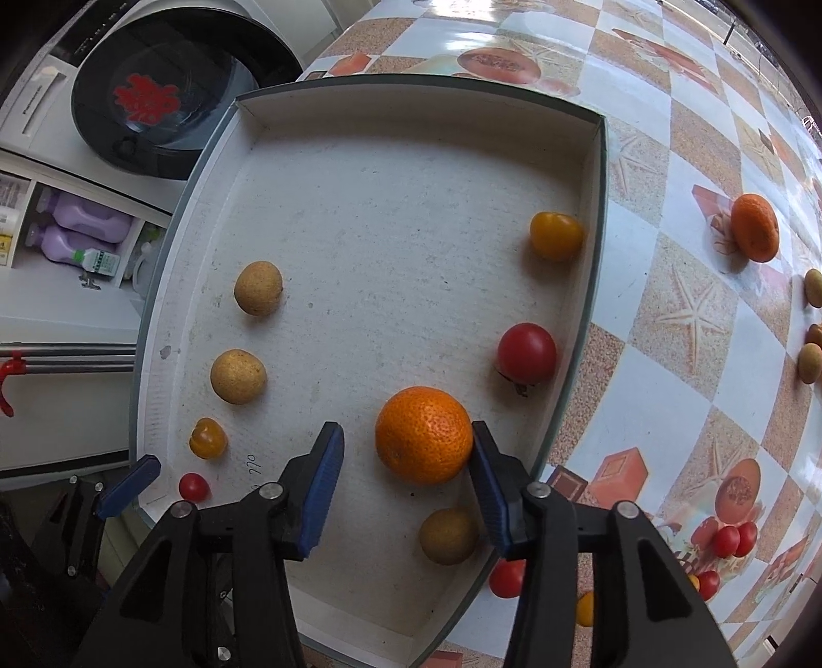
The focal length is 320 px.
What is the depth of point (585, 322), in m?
0.089
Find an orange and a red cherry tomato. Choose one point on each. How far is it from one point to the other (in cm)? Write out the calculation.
Orange: pixel (424, 434), depth ≈ 9.9 cm
Red cherry tomato: pixel (526, 353), depth ≈ 10.5 cm
Gap in the image plane ≈ 4.5 cm
Depth gap = 10.5 - 9.9 = 0.6 cm
Straight-line distance = sqrt(gap in the image plane^2 + depth gap^2) = sqrt(4.5^2 + 0.6^2) = 4.5 cm
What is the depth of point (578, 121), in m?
0.094
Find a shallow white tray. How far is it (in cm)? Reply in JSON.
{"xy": [392, 196], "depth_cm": 13.7}
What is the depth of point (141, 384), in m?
0.142
